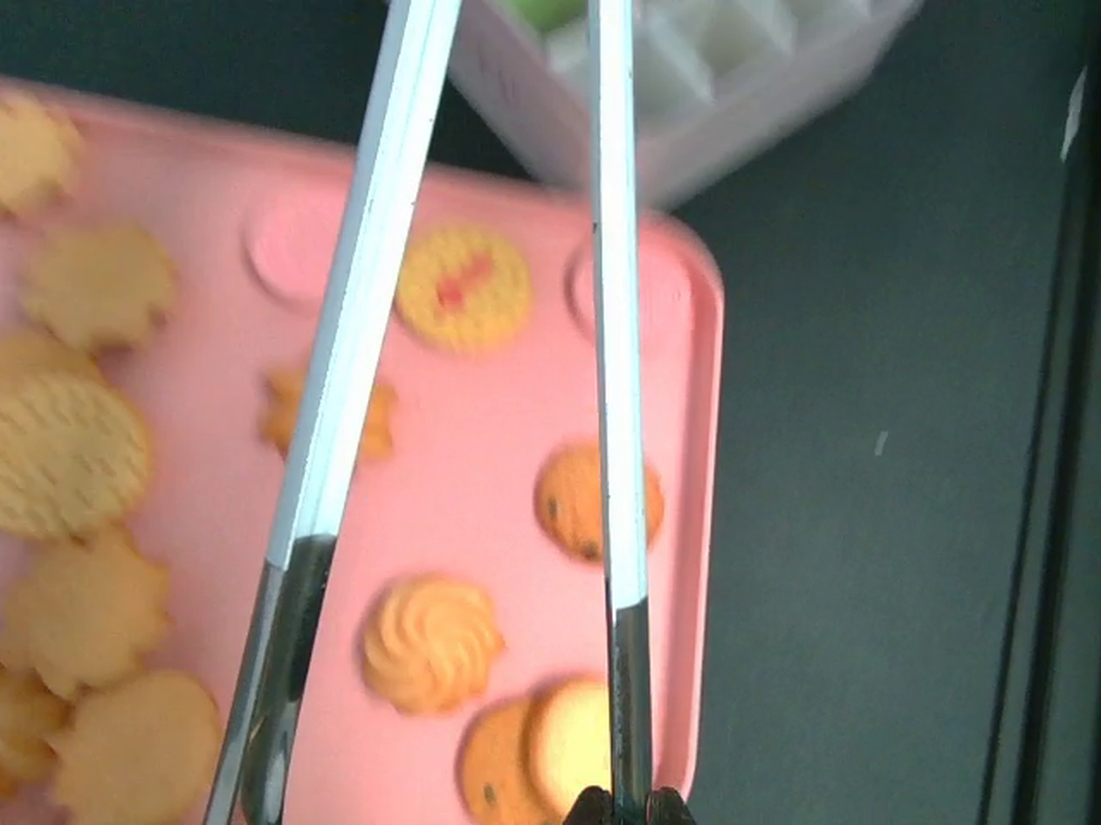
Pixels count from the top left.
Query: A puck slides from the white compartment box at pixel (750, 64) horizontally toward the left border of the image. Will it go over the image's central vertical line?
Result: yes
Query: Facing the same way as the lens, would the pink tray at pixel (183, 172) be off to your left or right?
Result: left
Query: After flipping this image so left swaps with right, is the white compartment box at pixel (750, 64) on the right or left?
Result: left
